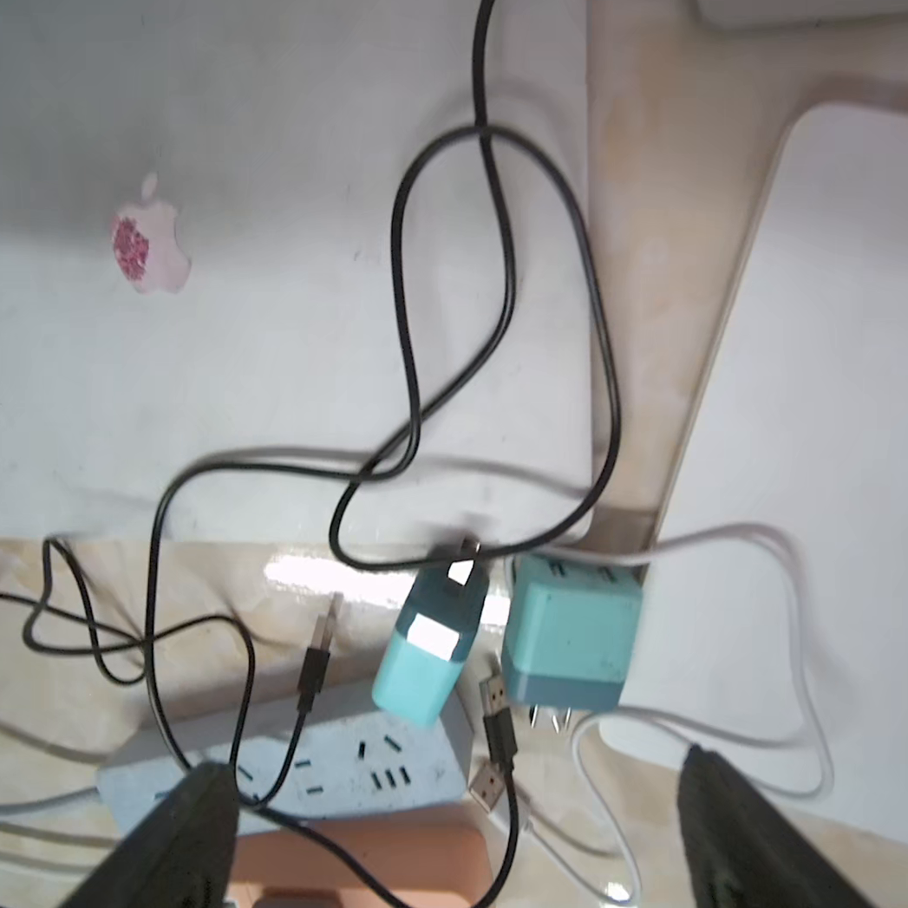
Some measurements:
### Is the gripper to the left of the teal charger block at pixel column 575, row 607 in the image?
yes

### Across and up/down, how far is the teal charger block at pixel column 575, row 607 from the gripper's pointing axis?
3.8 cm right; 4.0 cm down

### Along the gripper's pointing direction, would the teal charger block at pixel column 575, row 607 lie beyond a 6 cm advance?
yes

